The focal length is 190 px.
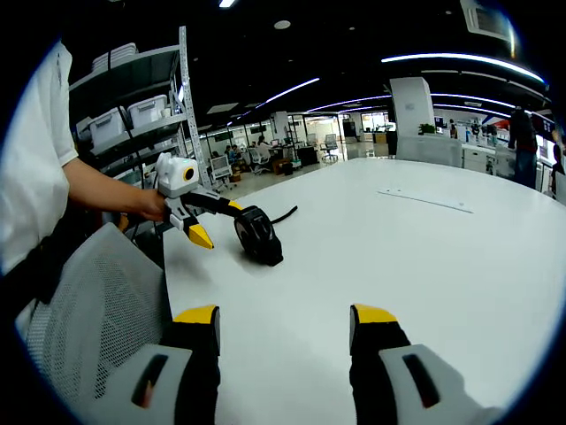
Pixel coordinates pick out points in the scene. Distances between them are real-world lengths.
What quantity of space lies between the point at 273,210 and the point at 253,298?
1.027ft

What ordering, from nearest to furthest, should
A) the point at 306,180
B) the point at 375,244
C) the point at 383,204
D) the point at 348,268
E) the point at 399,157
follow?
the point at 348,268 → the point at 375,244 → the point at 383,204 → the point at 306,180 → the point at 399,157

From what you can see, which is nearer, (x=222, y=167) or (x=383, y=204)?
(x=383, y=204)

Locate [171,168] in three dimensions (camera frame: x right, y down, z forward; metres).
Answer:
(-0.202, -0.090, 0.278)

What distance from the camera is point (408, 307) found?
0.162m

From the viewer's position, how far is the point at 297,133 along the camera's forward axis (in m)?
5.192

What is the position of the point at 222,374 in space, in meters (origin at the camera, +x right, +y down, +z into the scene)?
(-0.064, 0.156, 0.132)

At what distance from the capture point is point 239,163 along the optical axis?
509.2 cm

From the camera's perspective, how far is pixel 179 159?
28.9 cm

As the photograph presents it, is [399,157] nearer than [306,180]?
No

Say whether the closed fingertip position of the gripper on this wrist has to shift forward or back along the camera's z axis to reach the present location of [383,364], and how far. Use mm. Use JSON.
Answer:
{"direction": "back", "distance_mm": 80}

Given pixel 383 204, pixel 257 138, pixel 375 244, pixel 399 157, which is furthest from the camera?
pixel 257 138

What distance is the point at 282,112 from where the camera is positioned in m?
4.941

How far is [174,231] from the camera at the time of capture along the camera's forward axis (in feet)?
1.781

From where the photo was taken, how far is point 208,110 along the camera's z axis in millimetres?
4265

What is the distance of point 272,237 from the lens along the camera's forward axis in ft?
0.968

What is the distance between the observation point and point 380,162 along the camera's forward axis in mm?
896

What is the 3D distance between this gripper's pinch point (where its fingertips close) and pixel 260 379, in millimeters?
92

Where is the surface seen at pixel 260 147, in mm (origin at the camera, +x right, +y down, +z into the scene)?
(-681, -1939, 4747)

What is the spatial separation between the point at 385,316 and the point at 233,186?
4521mm

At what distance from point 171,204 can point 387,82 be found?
5.753 metres

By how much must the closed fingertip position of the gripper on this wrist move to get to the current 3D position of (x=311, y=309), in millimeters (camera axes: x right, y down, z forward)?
(26, 44, 76)

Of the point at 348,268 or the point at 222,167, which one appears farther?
the point at 222,167

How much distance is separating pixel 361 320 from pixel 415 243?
0.254m

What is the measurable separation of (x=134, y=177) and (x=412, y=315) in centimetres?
156.0

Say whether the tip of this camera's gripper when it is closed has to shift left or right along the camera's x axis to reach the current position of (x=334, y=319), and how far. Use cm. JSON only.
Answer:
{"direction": "right", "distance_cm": 5.0}

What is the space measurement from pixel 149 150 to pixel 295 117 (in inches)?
176.85
